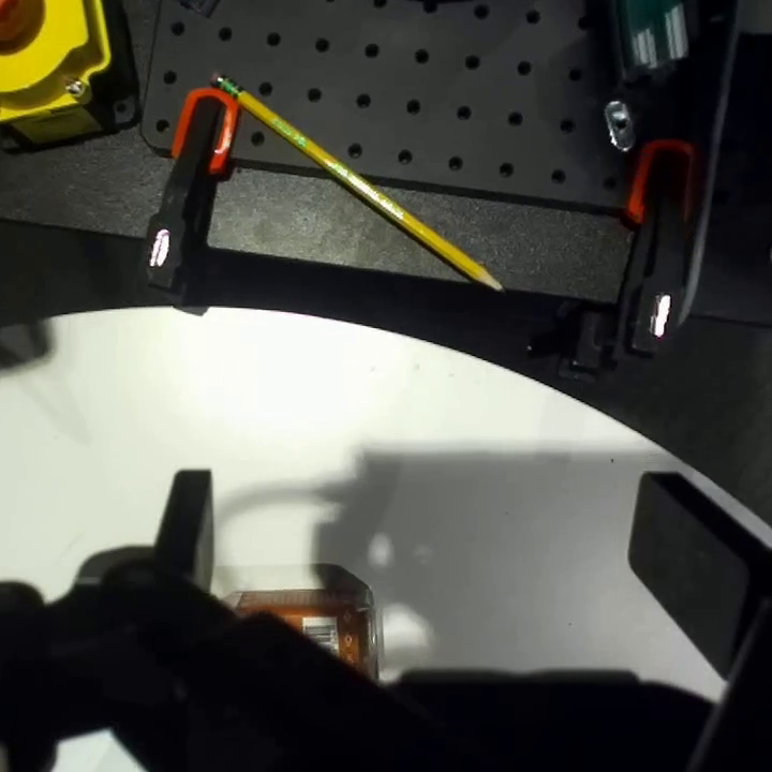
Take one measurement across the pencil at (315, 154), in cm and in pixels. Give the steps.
Real size ≈ 17.6 cm
Endpoints: (213, 78), (499, 290)
Size in the image = √((499 - 213)² + (290 - 78)²) = 356 px
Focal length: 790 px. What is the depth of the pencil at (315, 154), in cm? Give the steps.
Depth = focal length × real size / size in the image = 790 × 17.6 / 356 = 39.1 cm
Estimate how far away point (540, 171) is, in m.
0.374
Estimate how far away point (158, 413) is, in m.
0.458
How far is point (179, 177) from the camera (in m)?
0.380
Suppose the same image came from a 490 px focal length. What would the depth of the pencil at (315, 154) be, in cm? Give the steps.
Depth = focal length × real size / size in the image = 490 × 17.6 / 356 = 24.2 cm
